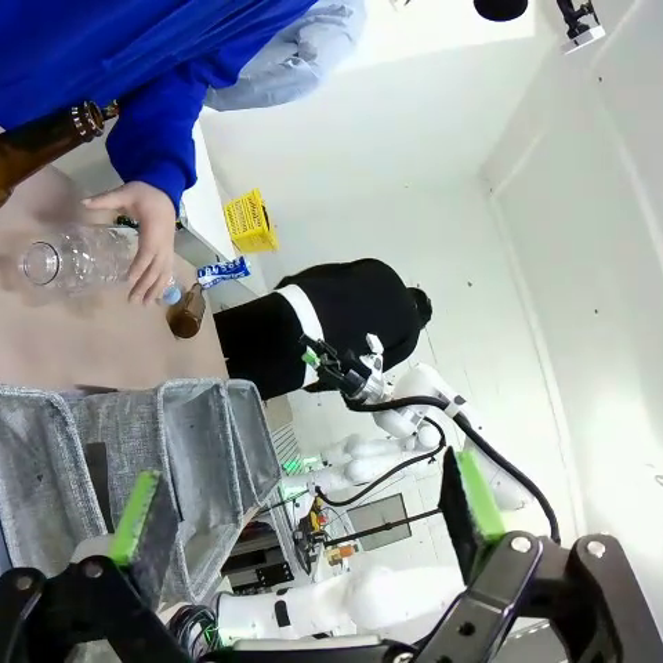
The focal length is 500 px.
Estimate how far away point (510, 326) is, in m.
3.501
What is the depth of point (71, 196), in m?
0.623
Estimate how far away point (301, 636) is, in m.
0.899
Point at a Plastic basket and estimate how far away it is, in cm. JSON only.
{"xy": [252, 234], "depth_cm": 225.2}
